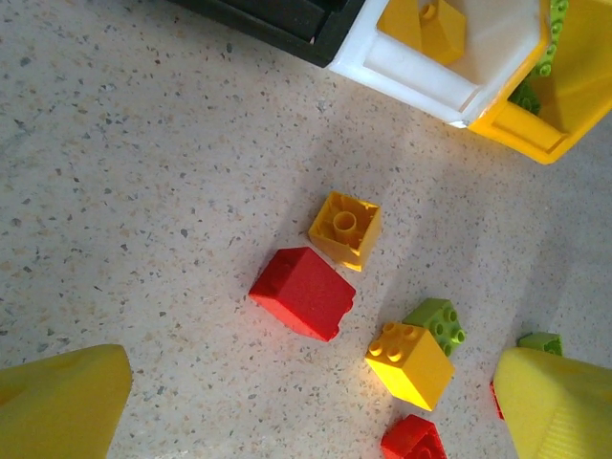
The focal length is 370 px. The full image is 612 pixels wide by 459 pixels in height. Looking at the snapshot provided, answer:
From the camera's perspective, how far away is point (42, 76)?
158mm

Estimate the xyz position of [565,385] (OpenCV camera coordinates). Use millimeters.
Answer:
(49, 30, 69)

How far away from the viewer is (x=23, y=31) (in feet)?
0.51

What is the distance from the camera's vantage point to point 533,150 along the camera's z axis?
30.7cm

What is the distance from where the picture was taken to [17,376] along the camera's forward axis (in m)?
0.07

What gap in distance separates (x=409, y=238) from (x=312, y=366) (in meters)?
0.11

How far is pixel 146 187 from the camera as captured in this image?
0.18m

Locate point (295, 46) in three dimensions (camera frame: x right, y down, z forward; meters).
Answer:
(-0.005, -0.094, 0.191)

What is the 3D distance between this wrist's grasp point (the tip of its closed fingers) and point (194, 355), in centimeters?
10.8

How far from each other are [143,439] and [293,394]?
7.8 cm

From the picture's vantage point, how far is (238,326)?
0.639ft

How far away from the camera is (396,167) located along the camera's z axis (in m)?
0.27

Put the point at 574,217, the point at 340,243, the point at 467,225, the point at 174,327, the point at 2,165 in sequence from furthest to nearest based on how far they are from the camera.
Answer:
the point at 574,217 > the point at 467,225 > the point at 340,243 > the point at 174,327 > the point at 2,165

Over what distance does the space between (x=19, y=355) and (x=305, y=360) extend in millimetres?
135

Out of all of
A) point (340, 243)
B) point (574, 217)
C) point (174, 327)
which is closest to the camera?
point (174, 327)

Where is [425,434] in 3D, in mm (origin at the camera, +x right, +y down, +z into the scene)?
(73, 127, 227)

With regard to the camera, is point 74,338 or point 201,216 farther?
point 201,216

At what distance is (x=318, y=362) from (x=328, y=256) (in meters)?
0.06

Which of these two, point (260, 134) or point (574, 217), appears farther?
point (574, 217)

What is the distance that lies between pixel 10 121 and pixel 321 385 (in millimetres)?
200

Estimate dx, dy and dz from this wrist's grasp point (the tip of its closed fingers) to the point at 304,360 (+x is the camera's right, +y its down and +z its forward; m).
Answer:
(-0.002, 0.042, 0.121)

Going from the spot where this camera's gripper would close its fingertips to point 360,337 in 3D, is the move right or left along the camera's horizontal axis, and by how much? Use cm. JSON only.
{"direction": "right", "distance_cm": 3.3}

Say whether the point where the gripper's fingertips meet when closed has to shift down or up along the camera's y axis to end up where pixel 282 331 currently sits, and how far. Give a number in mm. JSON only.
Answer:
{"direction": "down", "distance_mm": 23}

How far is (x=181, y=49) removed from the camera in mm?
190

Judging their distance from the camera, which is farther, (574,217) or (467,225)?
(574,217)

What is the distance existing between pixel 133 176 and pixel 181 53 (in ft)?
0.23

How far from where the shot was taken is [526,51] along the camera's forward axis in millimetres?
231
